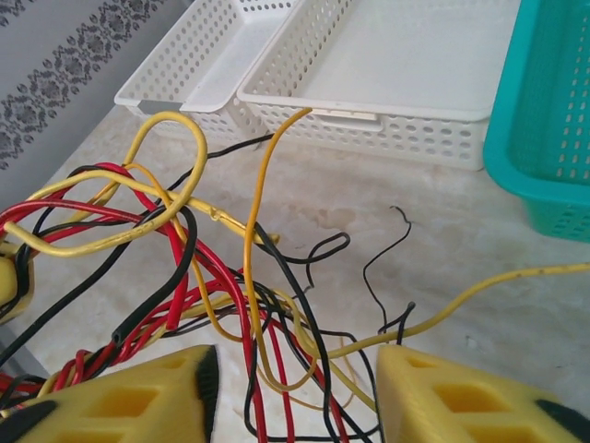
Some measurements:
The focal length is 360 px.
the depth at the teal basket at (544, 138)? 12.2 inches.
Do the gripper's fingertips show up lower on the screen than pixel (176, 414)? No.
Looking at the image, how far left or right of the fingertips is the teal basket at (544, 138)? 8.5 inches to the right.
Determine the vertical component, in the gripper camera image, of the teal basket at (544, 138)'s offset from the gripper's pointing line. 0.2 inches up.
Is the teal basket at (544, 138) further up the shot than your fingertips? Yes.
